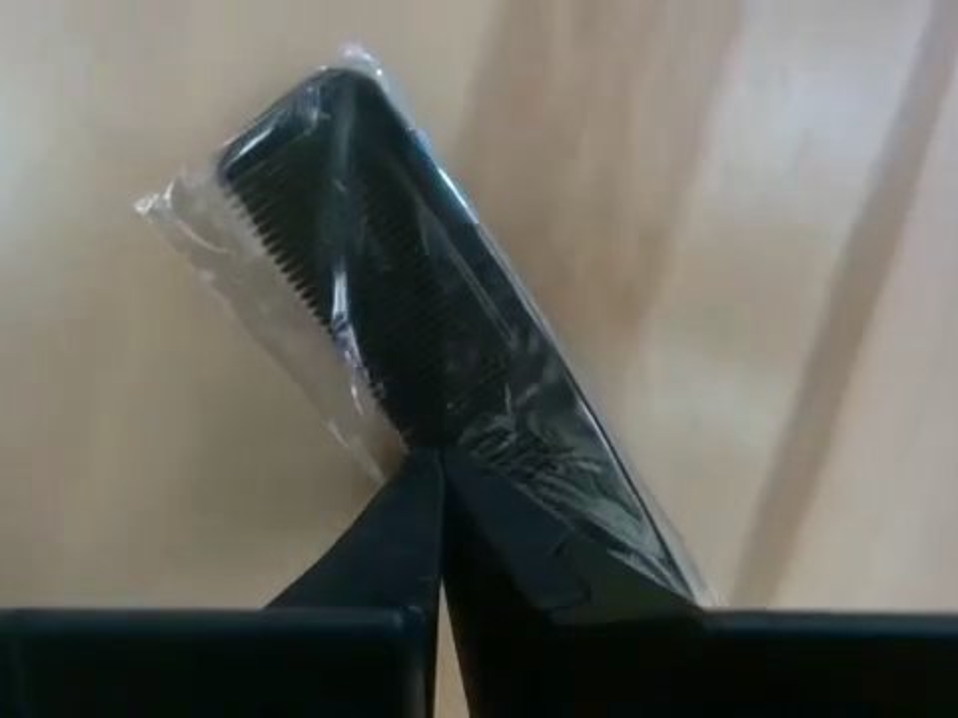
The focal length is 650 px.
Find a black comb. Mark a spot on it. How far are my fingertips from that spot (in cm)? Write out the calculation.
Where the fingertips would meet: pixel (447, 478), depth ≈ 11.0 cm
Black comb: pixel (336, 182), depth ≈ 9.6 cm
Forward = object depth - fingertip depth = 9.6 - 11.0 = -1.4 cm
Right of the fingertips ≈ -1.8 cm
Down from the fingertips ≈ -4.6 cm
Distance = √(forward² + right² + down²) = √((-1.4)² + (-1.8)² + (-4.6)²) = 5.1 cm
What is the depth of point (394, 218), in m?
0.099
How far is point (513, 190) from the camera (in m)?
0.102
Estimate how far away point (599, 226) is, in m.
0.108
